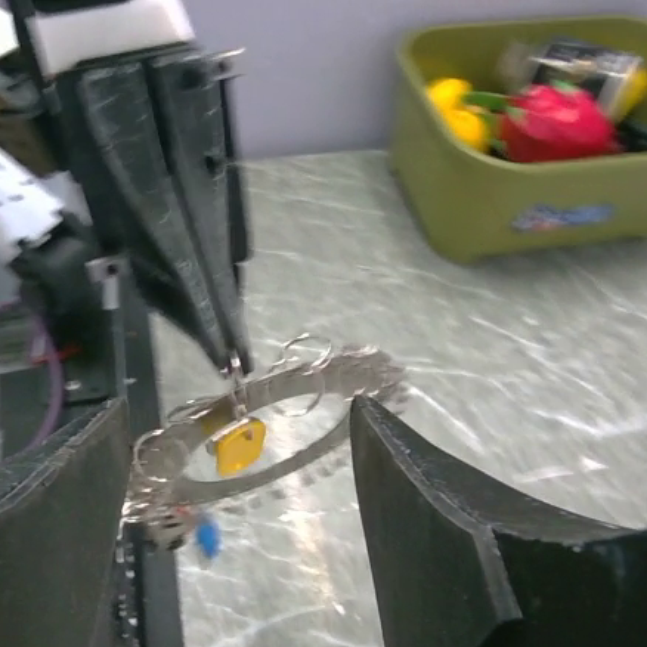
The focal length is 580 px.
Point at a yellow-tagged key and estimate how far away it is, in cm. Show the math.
Position in the image: (237, 446)
Edge pixels: (215, 456), (265, 434)
Size in the image = √((265 - 215)² + (456 - 434)²) = 55 px
Real size ≈ 2.1 cm
Depth = focal length × real size / size in the image = 580 × 2.1 / 55 = 22.1 cm
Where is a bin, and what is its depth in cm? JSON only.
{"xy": [479, 206], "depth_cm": 63.1}
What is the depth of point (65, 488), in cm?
9.9
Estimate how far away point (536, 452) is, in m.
0.580
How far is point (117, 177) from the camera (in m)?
0.217
